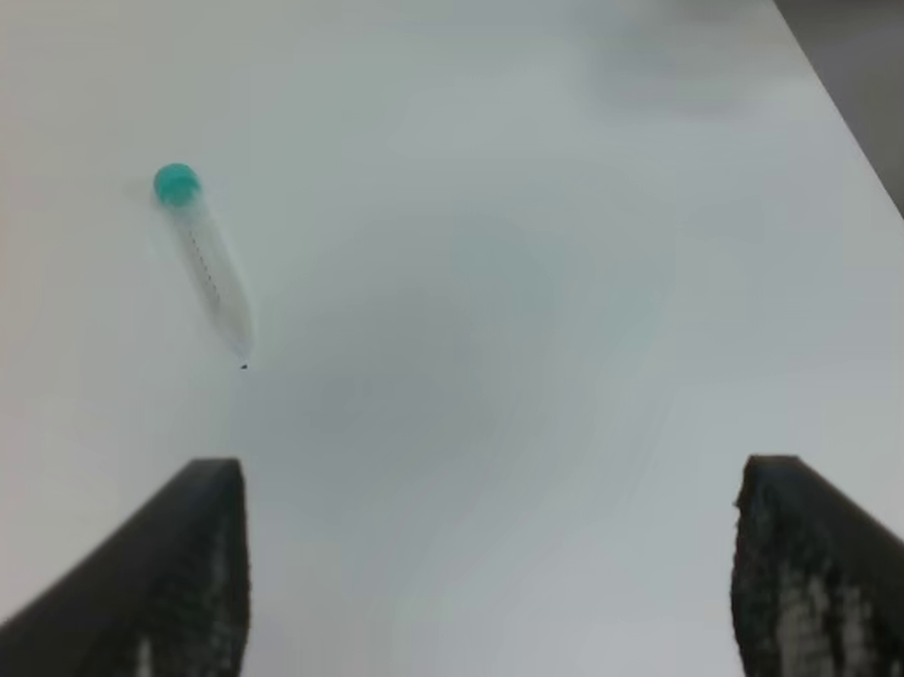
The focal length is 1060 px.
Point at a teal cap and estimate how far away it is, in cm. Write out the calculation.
Pixel: (176, 181)
Edge pixels: (154, 186), (199, 186)
Size in pixels = 199 - 154 = 45 px
Actual size ≈ 2.2 cm
Depth = focal length · actual size / size in pixels = 1060 · 2.2 / 45 = 51.8 cm
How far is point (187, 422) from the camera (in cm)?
45.0
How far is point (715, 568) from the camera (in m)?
0.396
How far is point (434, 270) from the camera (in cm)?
50.0
